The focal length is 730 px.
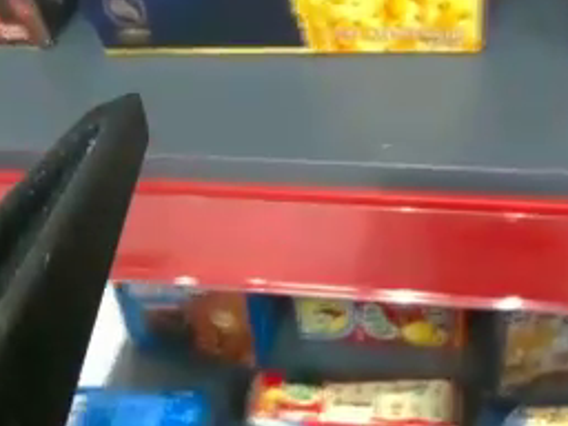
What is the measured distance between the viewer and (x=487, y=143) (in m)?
0.250

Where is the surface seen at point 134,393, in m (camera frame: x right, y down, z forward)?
(-0.113, 0.138, 0.590)

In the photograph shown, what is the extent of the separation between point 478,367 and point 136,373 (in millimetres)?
309

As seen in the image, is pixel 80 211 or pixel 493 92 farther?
pixel 493 92

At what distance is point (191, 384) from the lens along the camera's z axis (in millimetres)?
676

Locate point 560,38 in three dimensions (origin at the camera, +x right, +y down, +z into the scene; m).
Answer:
(0.113, -0.071, 0.283)

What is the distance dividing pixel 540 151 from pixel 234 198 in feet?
0.359

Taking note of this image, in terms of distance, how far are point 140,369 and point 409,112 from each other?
49.2cm

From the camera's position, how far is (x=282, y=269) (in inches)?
10.71

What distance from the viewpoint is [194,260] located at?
28.1 centimetres

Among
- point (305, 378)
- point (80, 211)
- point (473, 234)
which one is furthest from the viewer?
point (305, 378)

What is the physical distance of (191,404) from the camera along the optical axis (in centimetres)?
57.7

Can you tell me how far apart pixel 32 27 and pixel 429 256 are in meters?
0.204

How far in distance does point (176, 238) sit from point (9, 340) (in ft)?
0.645

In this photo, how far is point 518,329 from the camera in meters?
0.574

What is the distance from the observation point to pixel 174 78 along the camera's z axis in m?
0.304

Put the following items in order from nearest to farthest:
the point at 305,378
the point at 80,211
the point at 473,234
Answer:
the point at 80,211 < the point at 473,234 < the point at 305,378

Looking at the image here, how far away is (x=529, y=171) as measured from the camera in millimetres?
239

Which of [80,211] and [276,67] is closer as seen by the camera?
[80,211]

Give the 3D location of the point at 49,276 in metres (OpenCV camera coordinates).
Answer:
(-0.028, 0.007, 0.092)

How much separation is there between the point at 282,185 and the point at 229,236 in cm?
2.8

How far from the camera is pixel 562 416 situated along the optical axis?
1.476 ft
